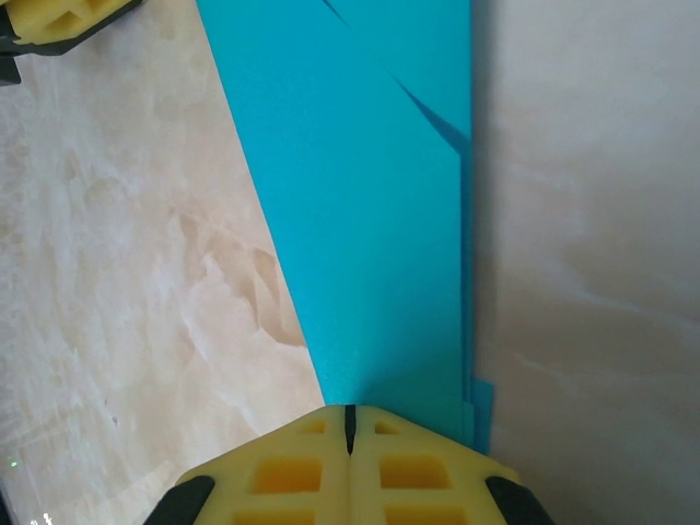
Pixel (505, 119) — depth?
Approx. 71 millimeters.
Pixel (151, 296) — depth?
Approx. 151 millimeters.
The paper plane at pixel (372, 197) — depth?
Approx. 83 millimeters.
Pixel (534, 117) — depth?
Approx. 68 millimeters.
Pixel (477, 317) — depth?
Approx. 77 millimeters.
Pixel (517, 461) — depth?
Approx. 74 millimeters.
